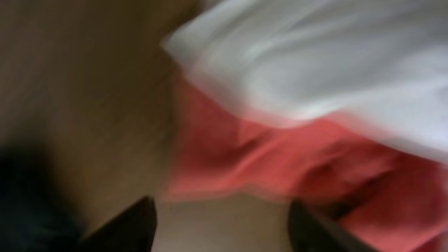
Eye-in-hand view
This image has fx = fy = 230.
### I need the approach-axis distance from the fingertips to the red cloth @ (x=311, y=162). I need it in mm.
Looking down the gripper's axis, the fingertips are behind the red cloth @ (x=311, y=162) by 46 mm.

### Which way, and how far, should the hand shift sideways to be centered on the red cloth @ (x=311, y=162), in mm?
The side-to-side move that centers the gripper on the red cloth @ (x=311, y=162) is 55 mm to the right.

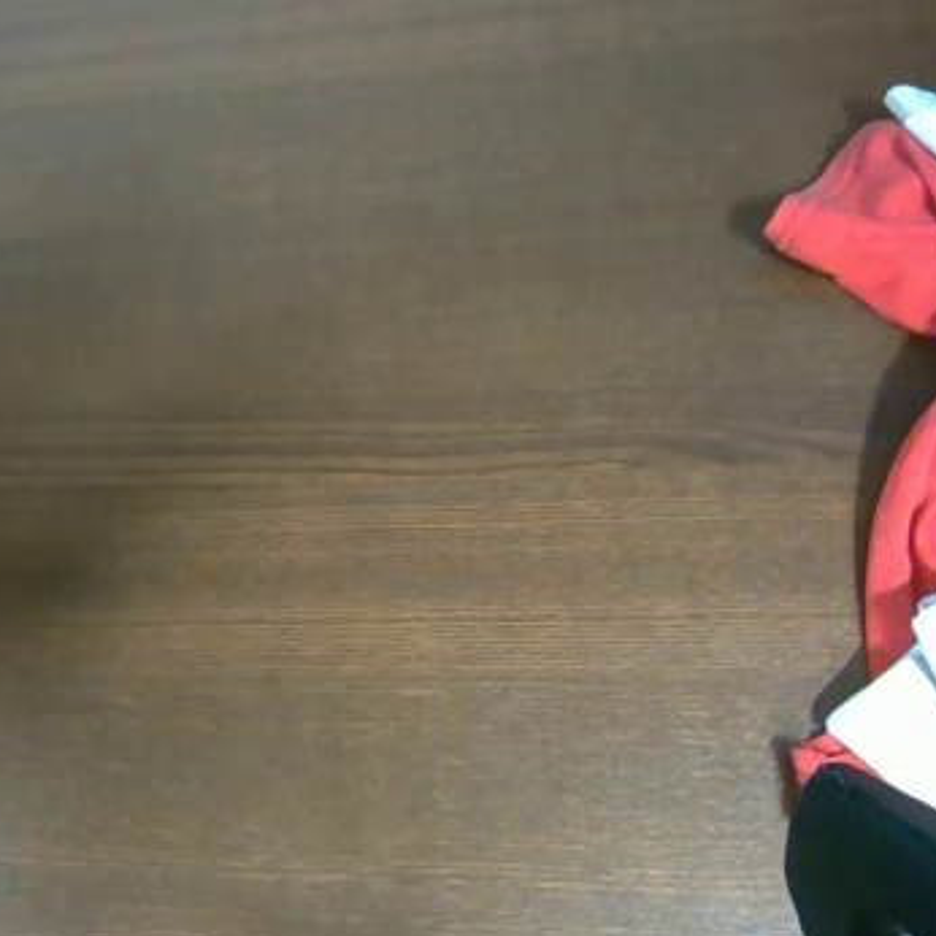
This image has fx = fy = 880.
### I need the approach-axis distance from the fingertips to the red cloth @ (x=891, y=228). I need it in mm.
Looking down the gripper's axis, the fingertips are behind the red cloth @ (x=891, y=228) by 365 mm.

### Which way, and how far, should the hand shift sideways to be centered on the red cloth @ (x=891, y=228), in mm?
The side-to-side move that centers the gripper on the red cloth @ (x=891, y=228) is 244 mm to the right.

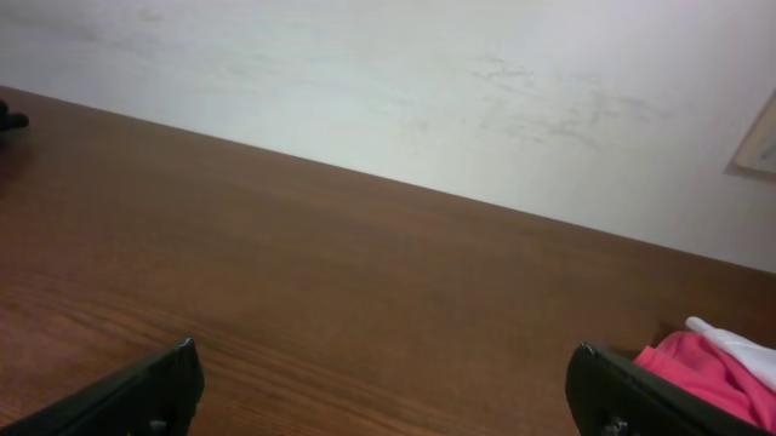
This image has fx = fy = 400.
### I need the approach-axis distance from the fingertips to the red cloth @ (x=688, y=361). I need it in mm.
Looking down the gripper's axis, the fingertips are behind the red cloth @ (x=688, y=361) by 194 mm.

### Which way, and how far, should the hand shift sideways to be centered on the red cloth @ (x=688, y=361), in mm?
The side-to-side move that centers the gripper on the red cloth @ (x=688, y=361) is 270 mm to the right.

